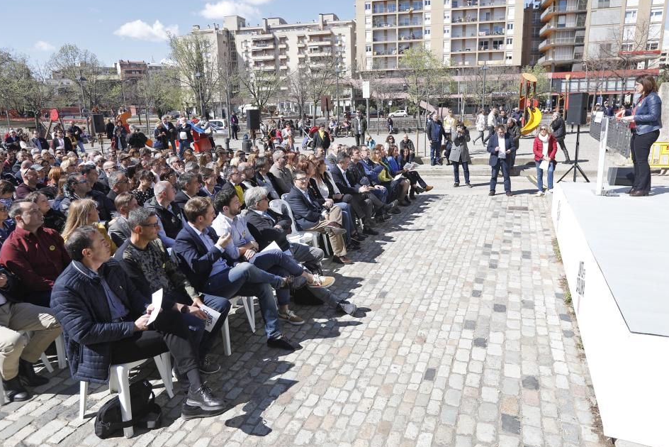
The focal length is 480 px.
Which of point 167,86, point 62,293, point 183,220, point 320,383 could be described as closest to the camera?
point 62,293

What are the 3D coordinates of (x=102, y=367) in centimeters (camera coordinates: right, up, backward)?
(-168, -104, -341)

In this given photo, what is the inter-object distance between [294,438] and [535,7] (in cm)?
9169

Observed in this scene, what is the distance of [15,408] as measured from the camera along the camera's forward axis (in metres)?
3.81

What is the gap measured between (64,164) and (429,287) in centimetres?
701

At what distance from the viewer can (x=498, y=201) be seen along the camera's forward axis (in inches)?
456

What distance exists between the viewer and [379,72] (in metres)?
73.0

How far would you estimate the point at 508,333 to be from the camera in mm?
4926

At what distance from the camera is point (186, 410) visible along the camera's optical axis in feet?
11.9

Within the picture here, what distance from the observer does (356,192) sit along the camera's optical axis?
883 centimetres

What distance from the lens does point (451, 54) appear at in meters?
77.0

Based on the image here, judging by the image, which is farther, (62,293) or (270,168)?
(270,168)

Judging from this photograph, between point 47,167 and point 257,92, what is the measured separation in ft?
168

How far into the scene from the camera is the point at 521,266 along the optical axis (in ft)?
22.9

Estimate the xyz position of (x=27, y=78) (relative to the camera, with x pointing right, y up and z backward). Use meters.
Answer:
(-26.58, 12.57, -40.94)

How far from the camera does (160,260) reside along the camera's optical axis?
4.29 meters

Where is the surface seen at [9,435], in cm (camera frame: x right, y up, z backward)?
(-240, -156, -347)

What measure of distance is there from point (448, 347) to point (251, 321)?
6.75 feet

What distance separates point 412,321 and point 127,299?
9.76ft

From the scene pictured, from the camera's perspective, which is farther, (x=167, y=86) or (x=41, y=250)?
(x=167, y=86)

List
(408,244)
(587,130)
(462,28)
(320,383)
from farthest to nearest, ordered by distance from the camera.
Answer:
(462,28)
(587,130)
(408,244)
(320,383)

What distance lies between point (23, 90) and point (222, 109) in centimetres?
3708

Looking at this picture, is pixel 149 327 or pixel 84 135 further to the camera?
pixel 84 135
